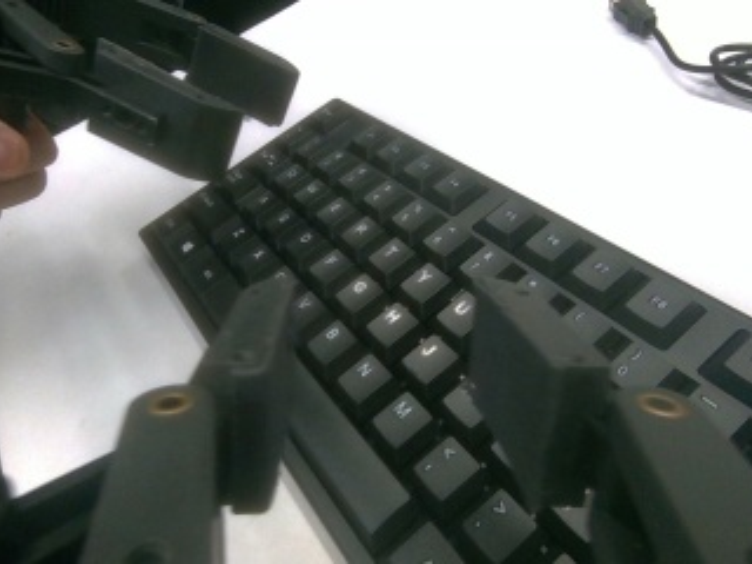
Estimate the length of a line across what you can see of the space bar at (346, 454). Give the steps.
True size: about 1.6 cm
Endpoints: (318, 474), (364, 442)
Size in pixels = sqrt((364 - 318)^2 + (474 - 442)^2) = 56 px
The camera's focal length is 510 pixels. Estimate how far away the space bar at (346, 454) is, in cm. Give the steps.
Depth = focal length * true size / size in pixels = 510 * 1.6 / 56 = 14.6 cm
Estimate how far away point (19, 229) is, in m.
0.312
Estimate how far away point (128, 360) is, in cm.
22.1
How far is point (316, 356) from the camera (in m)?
0.173
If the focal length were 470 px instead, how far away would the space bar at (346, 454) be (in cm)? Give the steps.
Depth = focal length * true size / size in pixels = 470 * 1.6 / 56 = 13.4 cm
